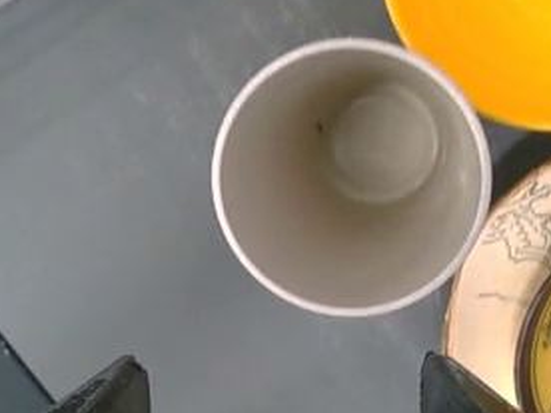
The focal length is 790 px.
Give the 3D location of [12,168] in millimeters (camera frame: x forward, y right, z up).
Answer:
(407, -134, 19)

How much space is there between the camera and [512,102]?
0.28m

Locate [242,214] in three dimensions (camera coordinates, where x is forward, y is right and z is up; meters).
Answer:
(0.264, -0.011, -0.003)

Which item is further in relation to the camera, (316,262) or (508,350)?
(508,350)

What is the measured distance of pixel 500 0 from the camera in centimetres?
30.3

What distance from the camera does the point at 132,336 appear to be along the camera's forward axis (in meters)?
0.41

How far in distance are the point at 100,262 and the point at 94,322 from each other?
0.110 feet

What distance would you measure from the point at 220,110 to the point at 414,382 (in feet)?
0.54

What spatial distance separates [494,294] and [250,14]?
16.9cm

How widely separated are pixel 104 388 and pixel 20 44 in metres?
0.31

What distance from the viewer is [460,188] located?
0.28m

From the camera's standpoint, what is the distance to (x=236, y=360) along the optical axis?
0.40 metres

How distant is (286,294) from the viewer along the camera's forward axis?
255 millimetres

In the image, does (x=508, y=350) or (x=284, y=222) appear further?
(x=508, y=350)

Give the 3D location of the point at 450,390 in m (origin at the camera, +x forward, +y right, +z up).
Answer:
(0.124, 0.028, -0.030)

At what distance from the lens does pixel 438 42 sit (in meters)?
0.29

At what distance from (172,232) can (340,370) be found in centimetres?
11.0

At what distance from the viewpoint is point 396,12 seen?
0.28 m

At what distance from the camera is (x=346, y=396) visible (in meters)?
0.39

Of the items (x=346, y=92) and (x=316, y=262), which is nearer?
(x=316, y=262)

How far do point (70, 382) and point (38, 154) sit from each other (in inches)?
4.86
